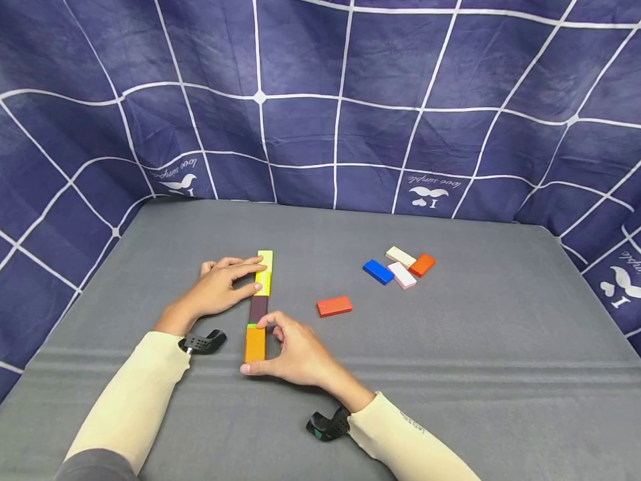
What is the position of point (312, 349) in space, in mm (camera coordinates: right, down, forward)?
(-12, 168, 426)

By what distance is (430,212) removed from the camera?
0.790 m

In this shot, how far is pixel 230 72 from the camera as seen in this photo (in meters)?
0.504

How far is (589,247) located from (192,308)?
0.828 m

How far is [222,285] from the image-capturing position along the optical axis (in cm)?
52.5

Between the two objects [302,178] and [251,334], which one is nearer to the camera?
[251,334]

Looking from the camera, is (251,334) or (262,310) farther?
(262,310)

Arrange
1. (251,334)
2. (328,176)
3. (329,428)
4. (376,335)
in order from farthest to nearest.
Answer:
(328,176) > (376,335) > (251,334) > (329,428)

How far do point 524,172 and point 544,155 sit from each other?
0.052 m

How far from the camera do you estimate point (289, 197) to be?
75.5 centimetres

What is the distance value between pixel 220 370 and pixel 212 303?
11.5 centimetres

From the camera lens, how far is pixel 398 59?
1.625 ft

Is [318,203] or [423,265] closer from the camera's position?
[423,265]

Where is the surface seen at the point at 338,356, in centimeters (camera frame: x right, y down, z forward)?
(3.0, 21.1, 50.6)

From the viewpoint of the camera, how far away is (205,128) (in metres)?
0.638

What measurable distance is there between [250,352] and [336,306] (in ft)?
0.578

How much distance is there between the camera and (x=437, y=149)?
62.9cm

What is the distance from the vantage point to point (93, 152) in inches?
21.57

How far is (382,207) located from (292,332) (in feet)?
1.511

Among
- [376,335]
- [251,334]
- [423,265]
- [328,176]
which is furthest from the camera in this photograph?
[328,176]

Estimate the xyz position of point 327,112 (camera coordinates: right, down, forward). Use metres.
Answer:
(0.013, -0.280, 0.602)

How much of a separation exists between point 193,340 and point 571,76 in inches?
29.45

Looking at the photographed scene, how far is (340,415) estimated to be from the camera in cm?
40.2
